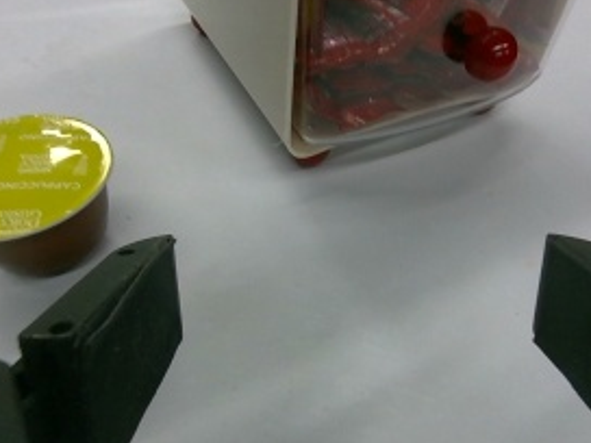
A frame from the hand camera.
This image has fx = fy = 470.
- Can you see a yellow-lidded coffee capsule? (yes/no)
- yes
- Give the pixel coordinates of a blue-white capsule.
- I don't see the blue-white capsule anywhere in the frame.
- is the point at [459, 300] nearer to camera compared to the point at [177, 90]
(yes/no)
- yes
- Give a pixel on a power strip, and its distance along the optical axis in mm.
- I can't spot any power strip.
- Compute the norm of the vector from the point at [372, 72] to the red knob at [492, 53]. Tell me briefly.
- About 39 millimeters.
